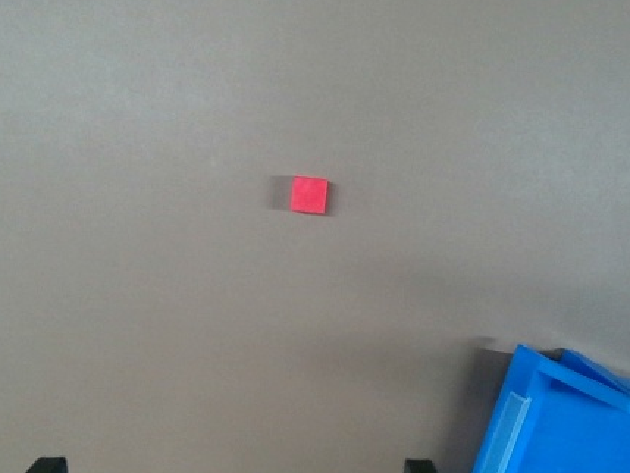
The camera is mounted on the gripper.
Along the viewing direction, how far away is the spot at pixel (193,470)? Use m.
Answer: Approximately 0.643 meters.
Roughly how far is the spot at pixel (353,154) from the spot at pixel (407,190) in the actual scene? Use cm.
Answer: Roughly 6.9 centimeters in a straight line.
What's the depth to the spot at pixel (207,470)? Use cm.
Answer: Approximately 64.4 centimeters.
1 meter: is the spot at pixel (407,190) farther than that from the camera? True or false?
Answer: false
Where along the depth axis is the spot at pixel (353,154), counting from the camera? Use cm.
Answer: It's roughly 61.4 centimeters from the lens.
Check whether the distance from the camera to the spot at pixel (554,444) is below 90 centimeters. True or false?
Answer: true
